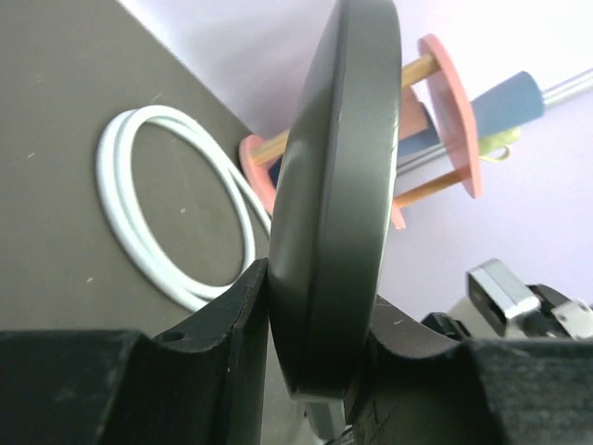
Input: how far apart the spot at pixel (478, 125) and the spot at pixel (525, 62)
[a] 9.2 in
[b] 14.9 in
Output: [b] 14.9 in
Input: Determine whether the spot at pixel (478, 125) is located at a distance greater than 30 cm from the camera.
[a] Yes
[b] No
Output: [a] Yes
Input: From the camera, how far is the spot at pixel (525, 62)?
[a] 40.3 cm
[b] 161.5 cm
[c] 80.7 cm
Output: [c] 80.7 cm
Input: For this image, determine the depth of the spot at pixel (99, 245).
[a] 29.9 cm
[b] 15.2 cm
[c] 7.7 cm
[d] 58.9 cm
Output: [a] 29.9 cm
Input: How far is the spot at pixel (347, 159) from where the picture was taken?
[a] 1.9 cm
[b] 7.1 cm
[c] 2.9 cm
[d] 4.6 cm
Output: [b] 7.1 cm
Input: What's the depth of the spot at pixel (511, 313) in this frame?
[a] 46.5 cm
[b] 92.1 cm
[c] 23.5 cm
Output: [c] 23.5 cm
